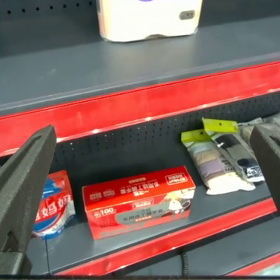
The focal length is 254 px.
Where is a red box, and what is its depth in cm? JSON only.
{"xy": [137, 201], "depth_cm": 51.9}
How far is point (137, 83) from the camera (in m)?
0.282
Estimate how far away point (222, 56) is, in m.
0.331
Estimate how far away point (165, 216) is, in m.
0.582
